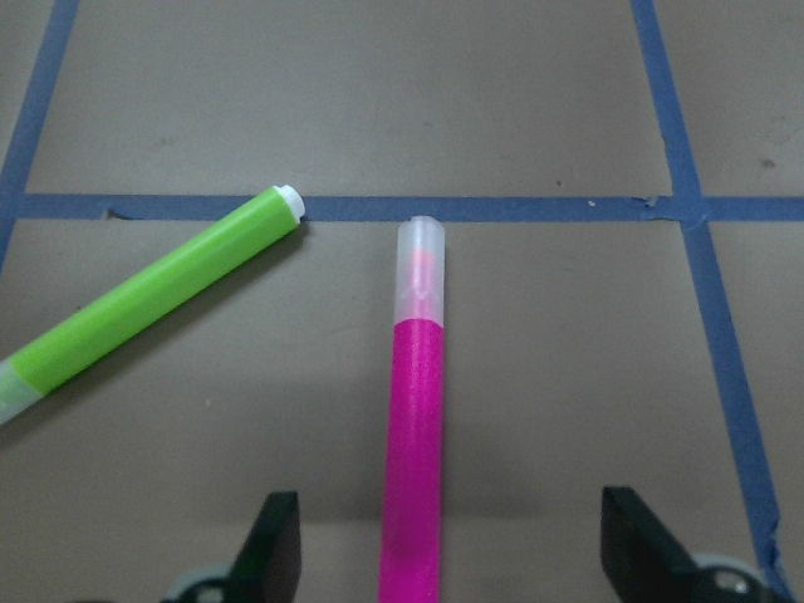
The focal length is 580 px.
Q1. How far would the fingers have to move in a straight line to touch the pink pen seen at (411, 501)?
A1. 11 mm.

